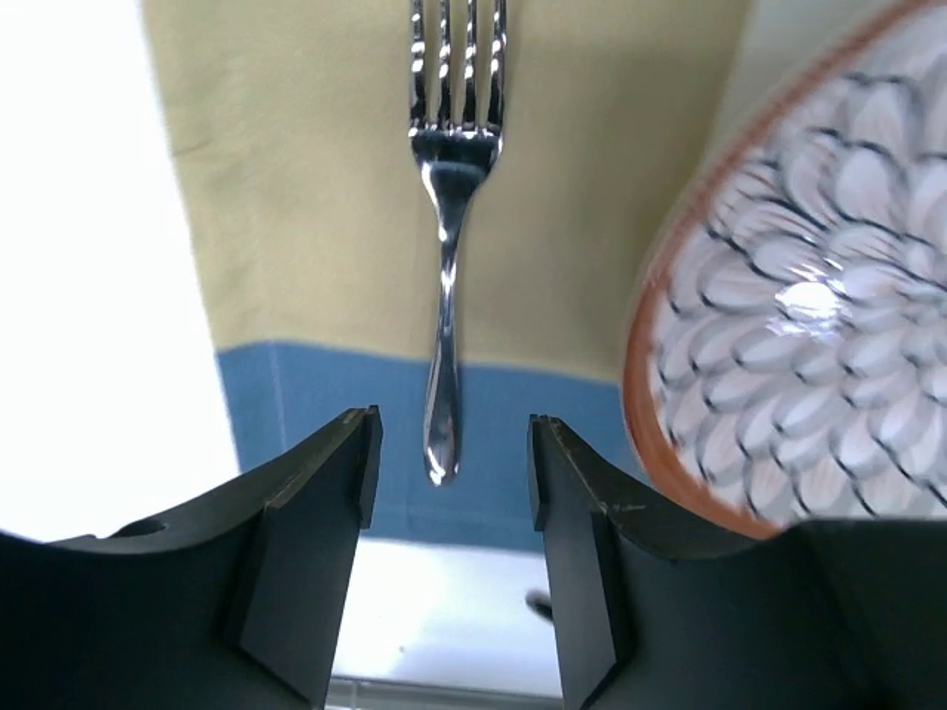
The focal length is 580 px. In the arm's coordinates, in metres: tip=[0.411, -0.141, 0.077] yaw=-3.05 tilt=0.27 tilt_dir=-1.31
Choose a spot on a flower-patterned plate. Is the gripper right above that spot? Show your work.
Flower-patterned plate: at (787, 380)
Spot straight below the gripper: (465, 309)
Error right in the image ≈ 0.113 m
Error up in the image ≈ -0.021 m
Image right, in the arm's axes = (cos(yaw), sin(yaw)) = (cos(-3.05), sin(-3.05)) = (-0.996, -0.091)
Image up, in the arm's axes = (-sin(yaw), cos(yaw)) = (0.091, -0.996)
Move = error right × image right + error up × image up = 0.113 × (-0.996, -0.091) + (-0.021) × (0.091, -0.996) = (-0.114, 0.011) m
Goal = tip + move = (0.411, -0.141) + (-0.114, 0.011) = (0.297, -0.130) m
Length of the move = √((-0.114)² + 0.011²) = 0.115 m
Lined up (within 0.02 m)? 0.115 ≥ 0.02, so no
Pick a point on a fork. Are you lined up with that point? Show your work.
Fork: at (455, 151)
Spot straight below the gripper: (465, 309)
Error right in the image ≈ -0.002 m
Error up in the image ≈ 0.053 m
Image right, in the arm's axes = (cos(yaw), sin(yaw)) = (cos(-3.05), sin(-3.05)) = (-0.996, -0.091)
Image up, in the arm's axes = (-sin(yaw), cos(yaw)) = (0.091, -0.996)
Move = error right × image right + error up × image up = -0.002 × (-0.996, -0.091) + 0.053 × (0.091, -0.996) = (0.007, -0.053) m
Goal = tip + move = (0.411, -0.141) + (0.007, -0.053) = (0.418, -0.194) m
Length of the move = √(0.007² + (-0.053)²) = 0.053 m
Lined up (within 0.02 m)? 0.053 ≥ 0.02, so no
